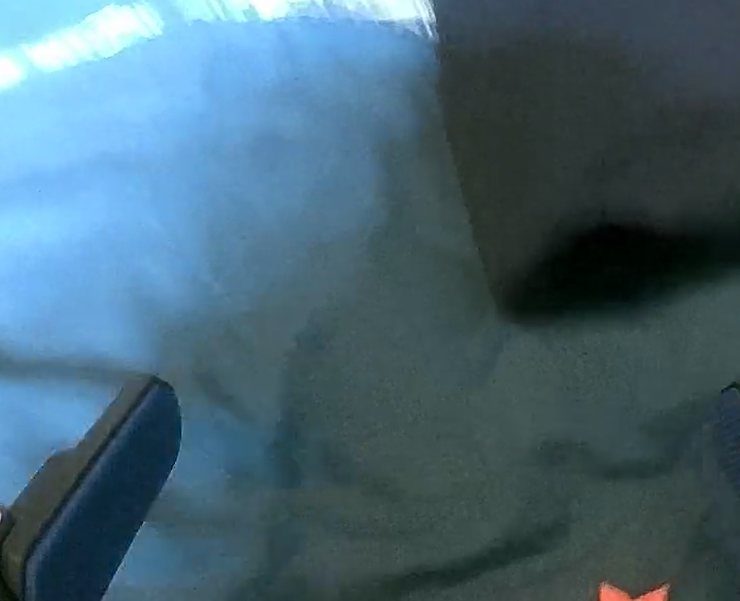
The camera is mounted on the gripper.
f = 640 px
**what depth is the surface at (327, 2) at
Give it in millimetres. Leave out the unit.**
263

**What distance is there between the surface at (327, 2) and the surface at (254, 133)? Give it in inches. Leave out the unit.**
3

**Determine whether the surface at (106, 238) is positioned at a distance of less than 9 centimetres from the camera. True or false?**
False.

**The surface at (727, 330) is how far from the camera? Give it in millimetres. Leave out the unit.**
158

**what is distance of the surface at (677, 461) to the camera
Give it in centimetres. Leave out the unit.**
14

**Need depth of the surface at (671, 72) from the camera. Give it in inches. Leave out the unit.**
7

